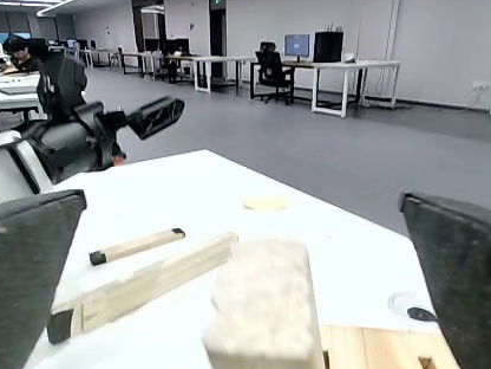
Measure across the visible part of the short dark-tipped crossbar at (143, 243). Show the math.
True span ≈ 13.5 cm
Endpoints: (89, 260), (183, 231)
Span in pixels = √((183 - 89)² + (260 - 231)²) = 98 px
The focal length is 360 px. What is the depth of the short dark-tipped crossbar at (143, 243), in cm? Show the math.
Distance = focal length · true span / span in pixels = 360 · 13.5 / 98 = 49.6 cm
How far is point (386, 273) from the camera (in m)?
0.46
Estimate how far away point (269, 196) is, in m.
0.69
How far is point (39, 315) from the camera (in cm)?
7.6
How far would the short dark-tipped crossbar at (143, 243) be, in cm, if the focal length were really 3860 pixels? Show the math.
Distance = focal length · true span / span in pixels = 3860 · 13.5 / 98 = 531.7 cm
